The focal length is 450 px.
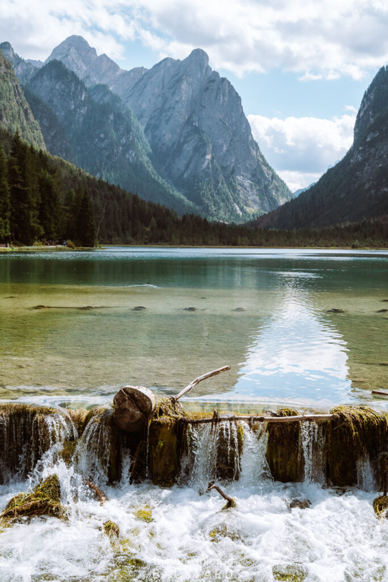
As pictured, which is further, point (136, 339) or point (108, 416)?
point (136, 339)

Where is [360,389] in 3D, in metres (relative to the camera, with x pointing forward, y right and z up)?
(10.97, 4.09, -2.41)

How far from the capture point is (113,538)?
6.43 m

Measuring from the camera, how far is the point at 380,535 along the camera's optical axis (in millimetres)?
6574

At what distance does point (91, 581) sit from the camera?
5574 millimetres

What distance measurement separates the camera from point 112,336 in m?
17.1

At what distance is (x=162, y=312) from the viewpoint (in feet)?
76.2

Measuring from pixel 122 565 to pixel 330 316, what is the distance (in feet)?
61.5

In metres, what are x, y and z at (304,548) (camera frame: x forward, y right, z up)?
(6.29, 1.56, -3.64)

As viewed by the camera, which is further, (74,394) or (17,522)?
(74,394)

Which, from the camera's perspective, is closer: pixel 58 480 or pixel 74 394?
pixel 58 480

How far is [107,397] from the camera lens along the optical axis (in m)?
9.88

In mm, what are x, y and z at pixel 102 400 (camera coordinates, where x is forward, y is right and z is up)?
(9688, -1987, -2376)

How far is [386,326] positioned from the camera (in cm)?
1958

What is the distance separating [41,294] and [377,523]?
87.1 ft

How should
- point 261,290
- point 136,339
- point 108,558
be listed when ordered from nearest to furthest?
point 108,558 < point 136,339 < point 261,290

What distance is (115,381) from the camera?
11.2 metres

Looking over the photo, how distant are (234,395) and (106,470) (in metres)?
3.57

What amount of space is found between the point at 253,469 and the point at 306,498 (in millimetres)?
1024

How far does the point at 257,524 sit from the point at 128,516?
78.3 inches

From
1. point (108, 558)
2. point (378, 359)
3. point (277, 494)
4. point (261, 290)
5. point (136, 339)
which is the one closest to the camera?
point (108, 558)

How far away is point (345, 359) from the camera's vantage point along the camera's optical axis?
1404cm

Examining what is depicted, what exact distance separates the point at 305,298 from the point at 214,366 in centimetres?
1874
